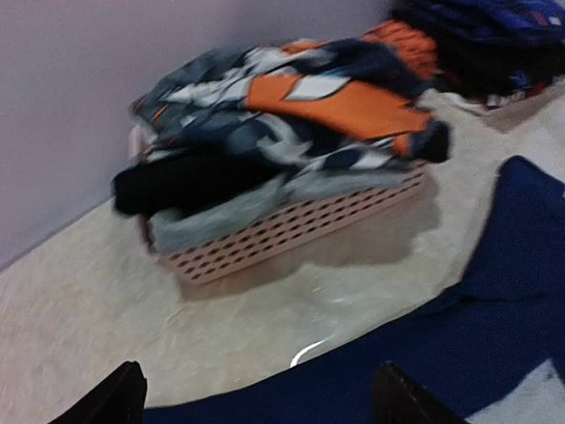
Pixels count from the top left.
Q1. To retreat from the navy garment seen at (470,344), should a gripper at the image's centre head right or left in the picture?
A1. left

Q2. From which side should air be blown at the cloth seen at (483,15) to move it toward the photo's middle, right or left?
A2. right

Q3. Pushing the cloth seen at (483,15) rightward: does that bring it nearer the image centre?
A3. no

